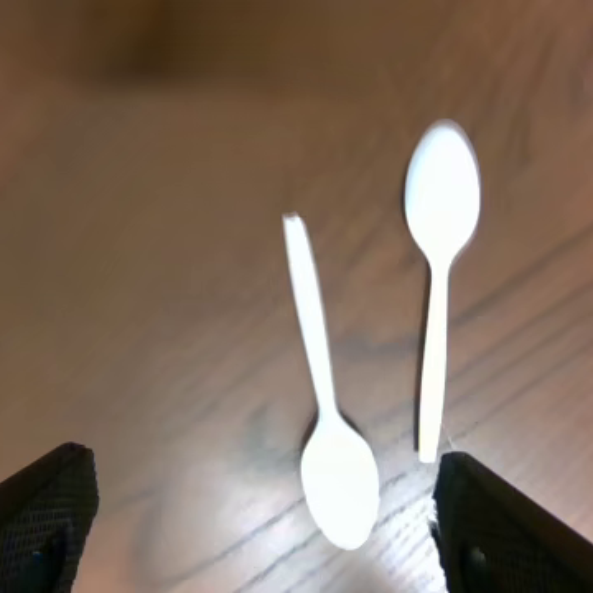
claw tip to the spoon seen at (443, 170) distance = 0.211 m
